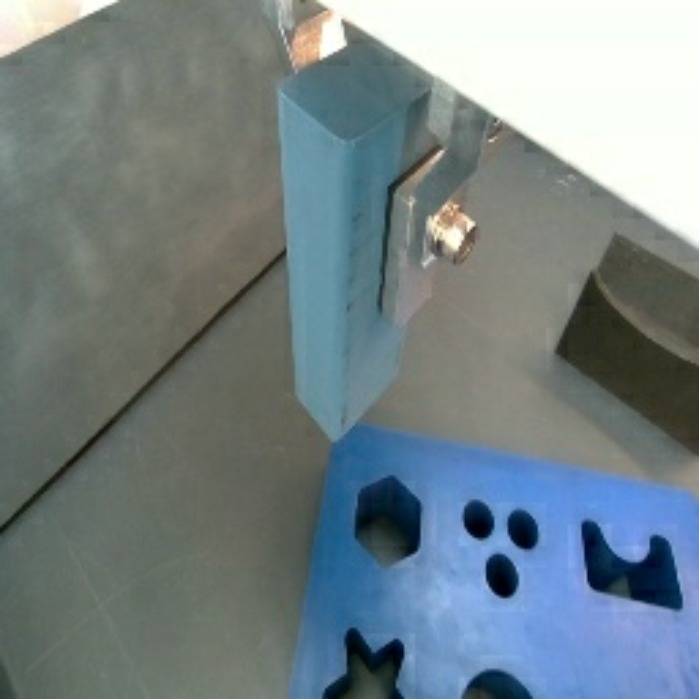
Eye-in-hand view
Which of these is closer to the viewer: the spot at (440, 495) or the spot at (146, 45)? Answer in a sentence.
Of the spot at (440, 495) and the spot at (146, 45), the camera is closer to the spot at (440, 495).
distance from the spot at (77, 187) to the spot at (599, 389)? Answer in a sentence.
The real-world distance between the spot at (77, 187) and the spot at (599, 389) is approximately 44.2 cm.
How far into the scene is the spot at (342, 634), counting from the camera? Answer in a sentence.
From where the picture was taken, the spot at (342, 634) is about 22.9 cm away.
I want to know how far the spot at (440, 495) is from the spot at (367, 667). Answer in a sentence.
The distance separating the spot at (440, 495) and the spot at (367, 667) is roughly 9.1 cm.
How far apart are the spot at (146, 45) and the spot at (342, 634) in real space, point to point? Answer in a sentence.
The Euclidean distance from the spot at (146, 45) to the spot at (342, 634) measures 37.8 cm.
Depth of the spot at (599, 389) from the viewer? Answer in a sentence.
The distance from the camera to the spot at (599, 389) is 35.9 cm.
Need depth of the spot at (367, 667) from the camera. Answer in a sentence.
Seen from the camera, the spot at (367, 667) lies at a depth of 26.0 cm.
Is the camera more than 50 cm away from the spot at (670, 607)? Return a boolean.
False
